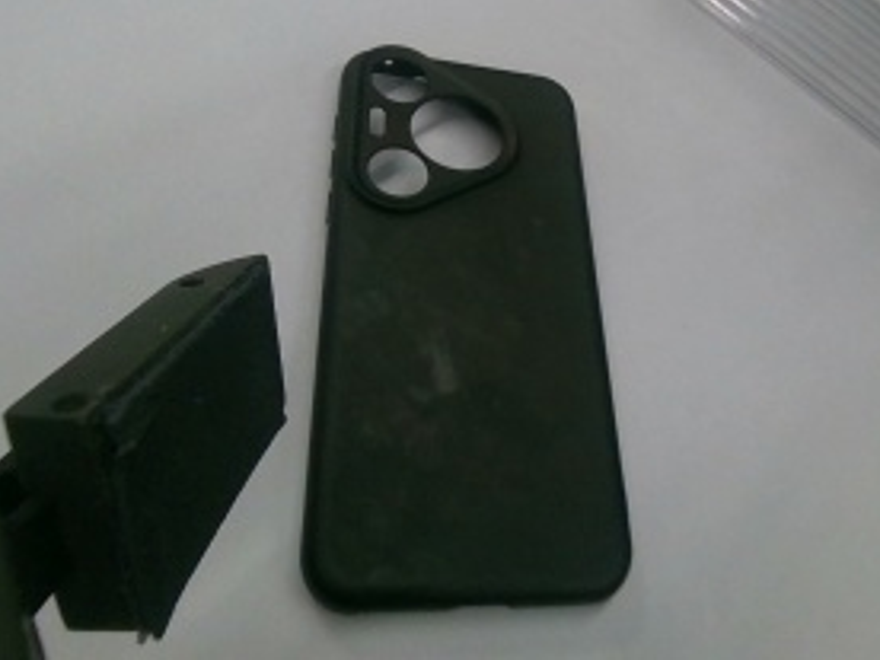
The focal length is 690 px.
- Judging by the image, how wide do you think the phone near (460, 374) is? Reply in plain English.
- Looks like 7.6 cm.
